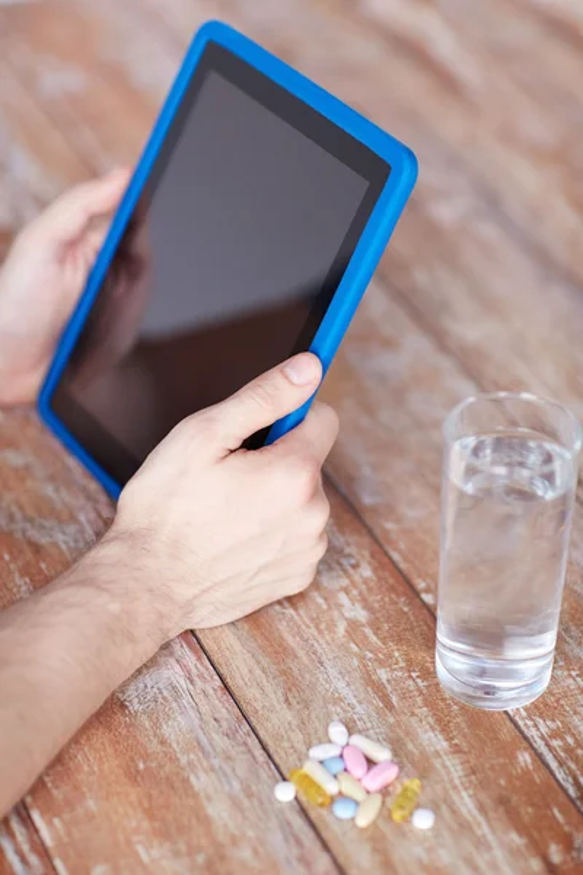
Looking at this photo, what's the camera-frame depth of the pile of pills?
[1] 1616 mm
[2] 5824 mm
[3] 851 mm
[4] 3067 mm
3
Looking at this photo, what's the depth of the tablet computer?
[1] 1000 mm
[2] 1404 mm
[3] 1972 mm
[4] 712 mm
1
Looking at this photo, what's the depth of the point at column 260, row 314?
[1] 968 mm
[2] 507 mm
1
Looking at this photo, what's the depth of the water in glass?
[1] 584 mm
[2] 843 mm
2
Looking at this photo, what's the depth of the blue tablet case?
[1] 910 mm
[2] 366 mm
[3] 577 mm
1
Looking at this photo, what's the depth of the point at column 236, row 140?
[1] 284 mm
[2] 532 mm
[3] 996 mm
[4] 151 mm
3
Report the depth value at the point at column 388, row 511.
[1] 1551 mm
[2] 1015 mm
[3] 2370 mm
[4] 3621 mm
2
